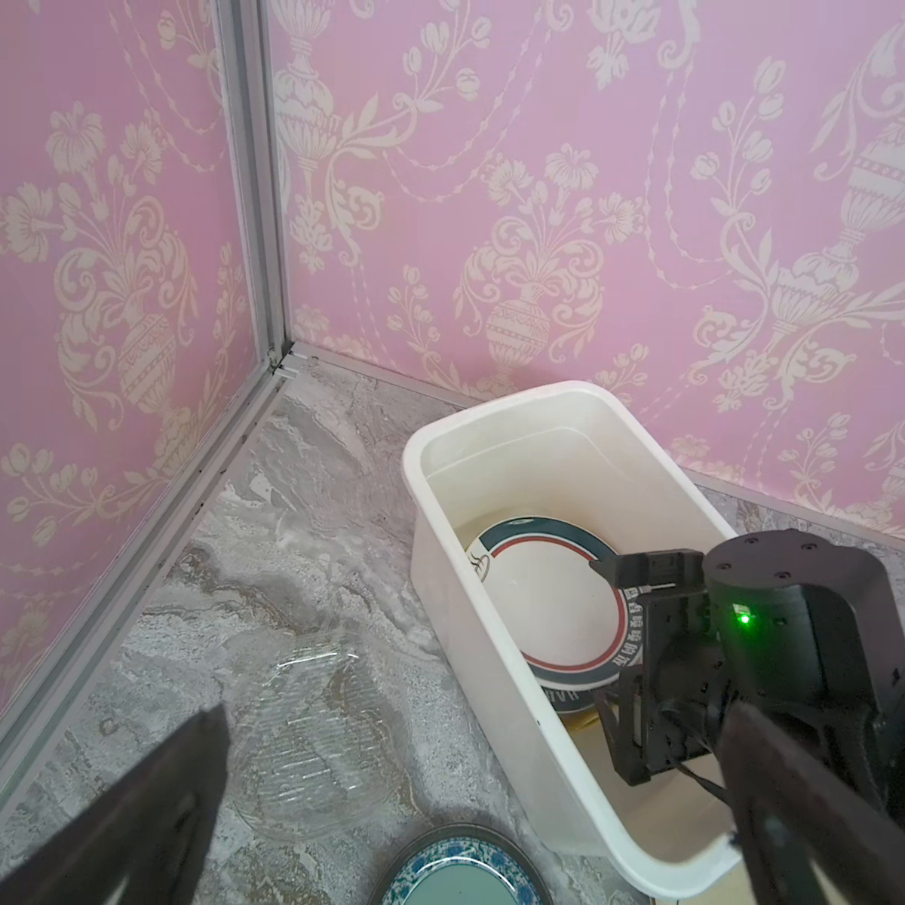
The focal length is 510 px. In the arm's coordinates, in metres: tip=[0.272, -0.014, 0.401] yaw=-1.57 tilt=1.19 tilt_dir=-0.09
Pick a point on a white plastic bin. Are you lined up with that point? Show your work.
White plastic bin: at (547, 450)
Spot straight below the gripper: (349, 871)
Error right in the picture: about 0.150 m
Error up in the picture: about 0.321 m
Picture right, in the arm's axes = (cos(yaw), sin(yaw)) = (cos(-1.57), sin(-1.57)) = (0.001, -1.000)
Picture up, in the arm's axes = (-sin(yaw), cos(yaw)) = (1.000, 0.001)
Move = error right * picture right + error up * picture up = 0.150 * (0.001, -1.000) + 0.321 * (1.000, 0.001) = (0.321, -0.150) m
Target = tip + move = (0.272, -0.014) + (0.321, -0.150) = (0.593, -0.164) m
Length of the move = sqrt(0.321^2 + (-0.150)^2) = 0.354 m
Lined up (within 0.02 m)? 0.354 >= 0.02, so no
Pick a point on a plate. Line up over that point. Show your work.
Plate: at (461, 862)
Spot straight below the gripper: (349, 871)
Error right in the picture: about 0.084 m
Error up in the picture: about 0.006 m
Picture right, in the arm's axes = (cos(yaw), sin(yaw)) = (cos(-1.57), sin(-1.57)) = (0.001, -1.000)
Picture up, in the arm's axes = (-sin(yaw), cos(yaw)) = (1.000, 0.001)
Move = error right * picture right + error up * picture up = 0.084 * (0.001, -1.000) + 0.006 * (1.000, 0.001) = (0.006, -0.084) m
Target = tip + move = (0.272, -0.014) + (0.006, -0.084) = (0.278, -0.098) m
Length of the move = sqrt(0.006^2 + (-0.084)^2) = 0.084 m
Lined up already (within 0.02 m)? 0.084 >= 0.02, so no
